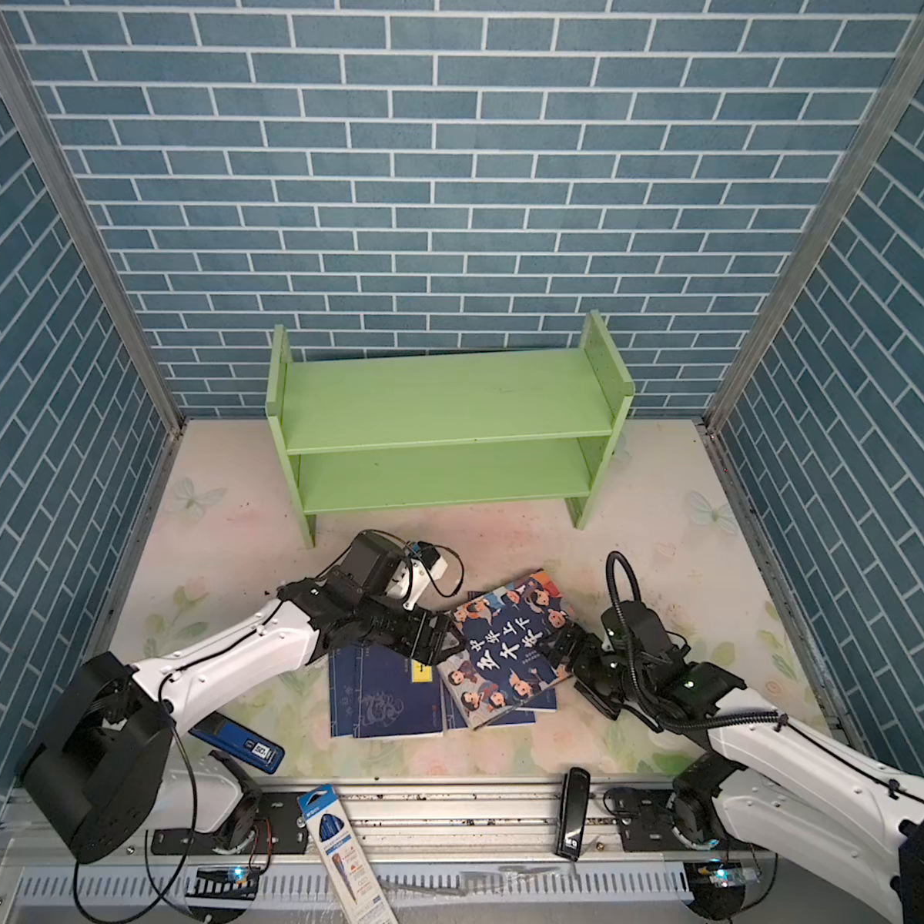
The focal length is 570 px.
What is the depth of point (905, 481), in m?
0.782
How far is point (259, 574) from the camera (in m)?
1.006
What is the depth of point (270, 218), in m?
0.943
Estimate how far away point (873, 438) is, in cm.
83.7
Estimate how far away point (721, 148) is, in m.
0.859
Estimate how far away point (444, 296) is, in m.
1.054
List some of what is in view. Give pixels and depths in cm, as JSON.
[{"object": "green two-tier shelf", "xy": [368, 434], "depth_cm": 82.9}]
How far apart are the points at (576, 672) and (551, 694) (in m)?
0.111
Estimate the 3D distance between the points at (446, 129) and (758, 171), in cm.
49.3
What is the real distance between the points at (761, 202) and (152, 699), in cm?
108.4
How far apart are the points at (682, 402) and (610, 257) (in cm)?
42.1
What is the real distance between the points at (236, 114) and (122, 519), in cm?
72.9
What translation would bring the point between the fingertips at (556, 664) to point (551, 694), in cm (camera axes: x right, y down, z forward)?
-1.1, 3.9, -1.8
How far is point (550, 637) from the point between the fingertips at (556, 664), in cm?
6.5
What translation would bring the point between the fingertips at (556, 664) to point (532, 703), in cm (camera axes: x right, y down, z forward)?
-4.3, 4.5, -3.6
